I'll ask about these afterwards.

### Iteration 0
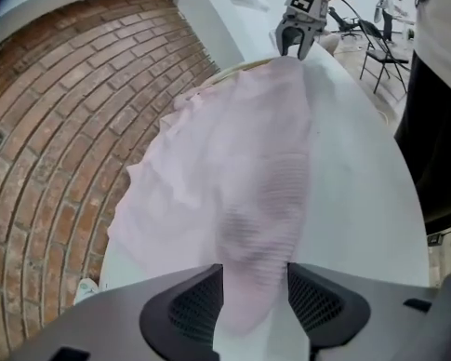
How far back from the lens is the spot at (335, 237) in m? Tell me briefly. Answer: 0.085 m, roughly.
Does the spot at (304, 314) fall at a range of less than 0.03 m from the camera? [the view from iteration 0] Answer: No.

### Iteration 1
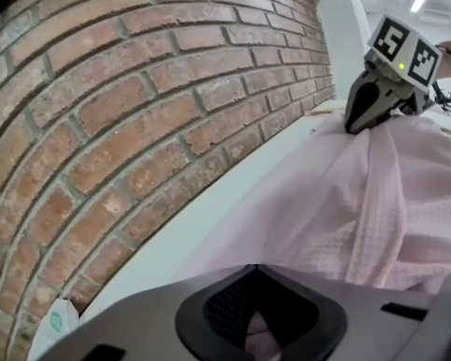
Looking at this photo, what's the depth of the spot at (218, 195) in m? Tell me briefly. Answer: Roughly 0.235 m from the viewpoint.
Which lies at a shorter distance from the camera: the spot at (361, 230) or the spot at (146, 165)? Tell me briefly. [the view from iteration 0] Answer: The spot at (361, 230).
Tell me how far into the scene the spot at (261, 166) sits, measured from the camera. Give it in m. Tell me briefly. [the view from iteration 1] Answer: 0.251 m.
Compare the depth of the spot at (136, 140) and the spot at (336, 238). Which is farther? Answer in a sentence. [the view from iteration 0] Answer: The farther one is the spot at (136, 140).
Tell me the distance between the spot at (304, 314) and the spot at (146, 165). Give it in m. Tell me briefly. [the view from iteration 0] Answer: About 0.461 m apart.
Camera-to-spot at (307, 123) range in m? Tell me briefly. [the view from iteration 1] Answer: 0.342 m.
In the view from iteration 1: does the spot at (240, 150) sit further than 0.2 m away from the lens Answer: Yes.
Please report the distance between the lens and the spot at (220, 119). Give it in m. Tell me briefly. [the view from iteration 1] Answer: Close to 0.277 m.
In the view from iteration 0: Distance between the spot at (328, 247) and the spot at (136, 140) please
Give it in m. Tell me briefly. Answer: roughly 0.598 m
